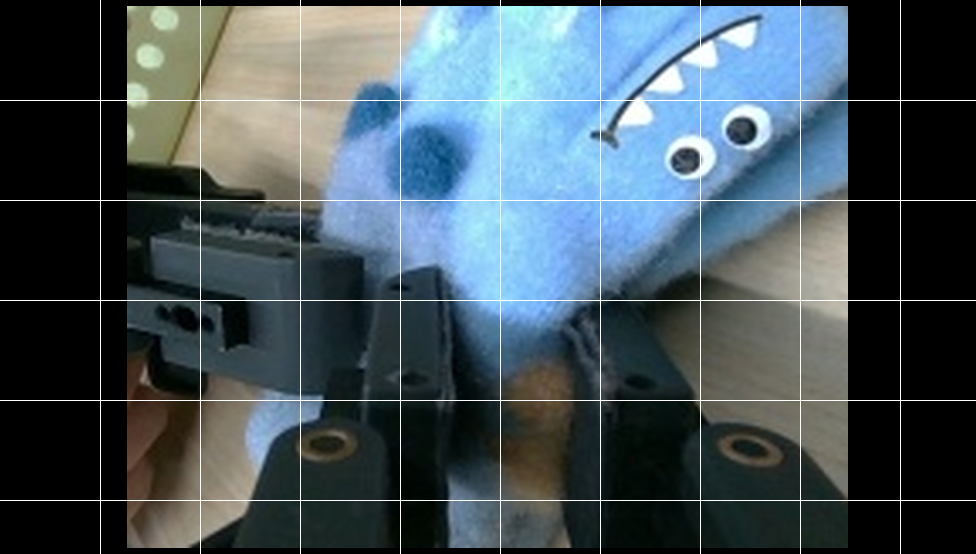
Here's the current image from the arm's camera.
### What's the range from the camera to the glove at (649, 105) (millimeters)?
102 mm

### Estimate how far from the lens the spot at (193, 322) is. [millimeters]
122 mm

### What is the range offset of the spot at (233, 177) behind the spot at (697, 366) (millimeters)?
127 mm

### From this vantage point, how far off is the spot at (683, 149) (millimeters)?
99 mm

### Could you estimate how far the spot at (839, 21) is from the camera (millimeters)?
95 mm

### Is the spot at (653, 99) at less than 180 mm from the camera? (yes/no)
yes

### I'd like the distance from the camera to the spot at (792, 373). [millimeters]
99 mm

